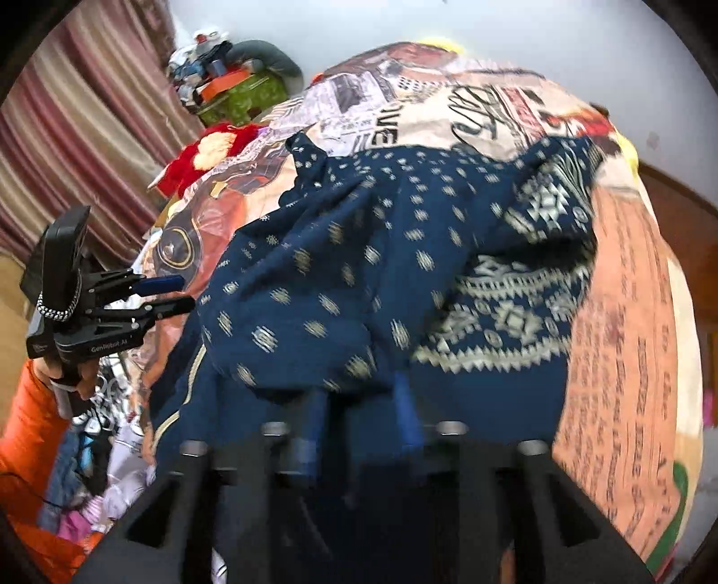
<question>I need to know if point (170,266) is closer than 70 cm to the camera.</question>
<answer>Yes.</answer>
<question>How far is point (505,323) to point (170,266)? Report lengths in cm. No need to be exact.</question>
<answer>Somewhere around 49 cm.</answer>
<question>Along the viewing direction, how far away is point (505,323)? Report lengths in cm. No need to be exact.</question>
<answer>16 cm, roughly.</answer>
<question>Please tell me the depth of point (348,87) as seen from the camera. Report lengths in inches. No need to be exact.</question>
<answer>21 in, roughly.</answer>
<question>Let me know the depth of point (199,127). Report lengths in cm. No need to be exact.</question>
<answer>Around 133 cm.</answer>
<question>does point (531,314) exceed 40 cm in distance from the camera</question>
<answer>No.</answer>
